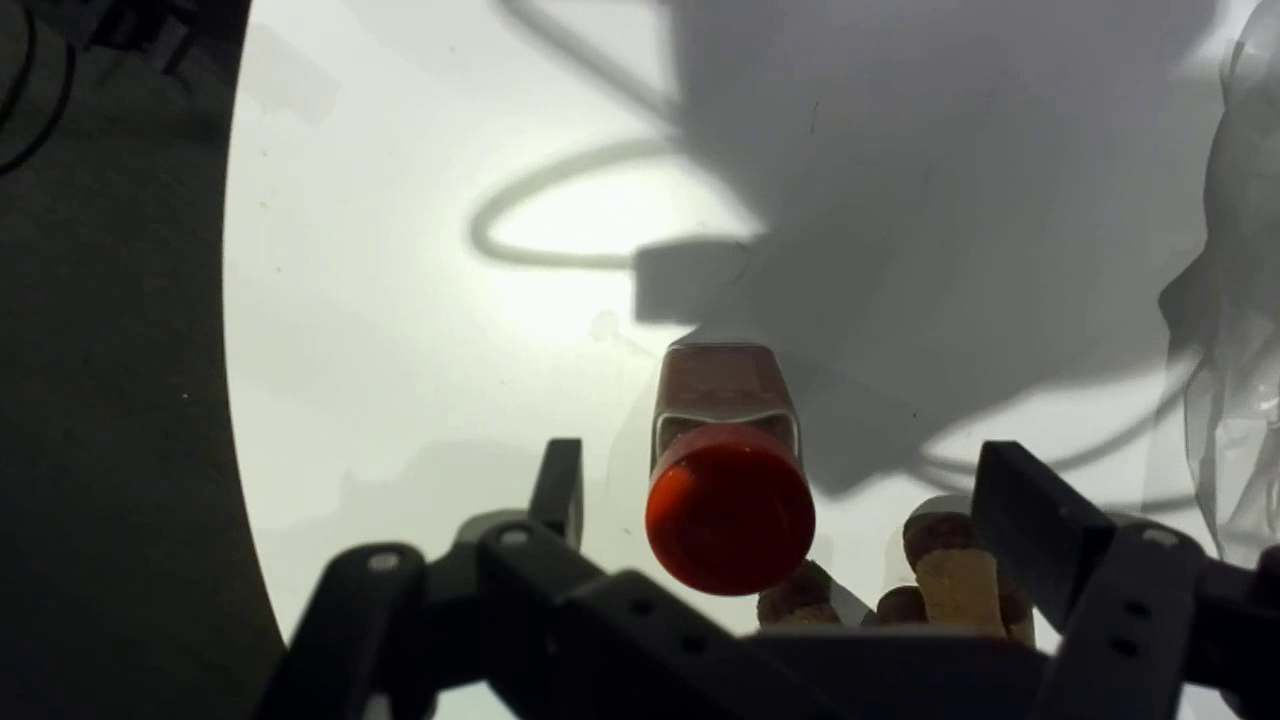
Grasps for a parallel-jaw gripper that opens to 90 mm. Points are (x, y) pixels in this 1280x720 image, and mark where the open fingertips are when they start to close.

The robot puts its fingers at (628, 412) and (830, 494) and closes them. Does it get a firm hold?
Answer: Yes

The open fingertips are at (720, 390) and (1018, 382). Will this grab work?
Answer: No

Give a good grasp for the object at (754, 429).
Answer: [[616, 472], [838, 475]]

